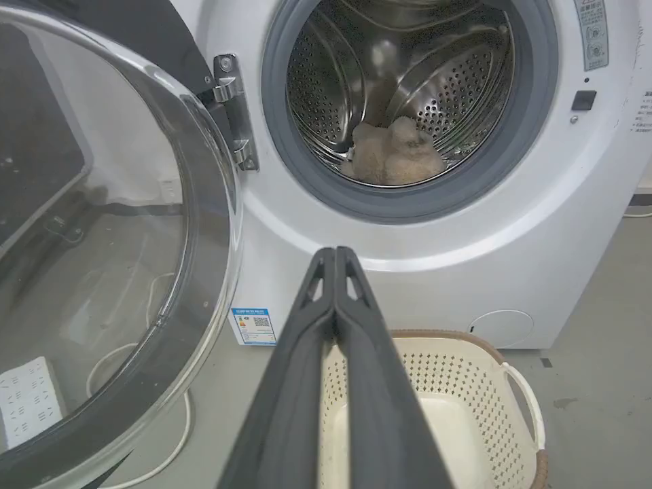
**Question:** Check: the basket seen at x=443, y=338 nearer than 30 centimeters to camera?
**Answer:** no

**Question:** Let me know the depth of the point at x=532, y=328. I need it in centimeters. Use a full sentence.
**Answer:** The distance between the camera and the point at x=532, y=328 comes out to 57.6 centimeters.

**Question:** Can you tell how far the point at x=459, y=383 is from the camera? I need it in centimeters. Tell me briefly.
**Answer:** The depth of the point at x=459, y=383 is 55.3 centimeters.

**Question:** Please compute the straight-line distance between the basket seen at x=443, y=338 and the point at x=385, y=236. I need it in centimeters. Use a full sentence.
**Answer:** The basket seen at x=443, y=338 and the point at x=385, y=236 sit about 18.9 centimeters from each other.

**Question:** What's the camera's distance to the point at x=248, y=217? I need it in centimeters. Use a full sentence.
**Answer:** From the viewpoint of this photo, the point at x=248, y=217 is 48.3 centimeters away.

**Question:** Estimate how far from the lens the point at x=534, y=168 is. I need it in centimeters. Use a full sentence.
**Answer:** The point at x=534, y=168 lies at roughly 41.5 centimeters from the camera.

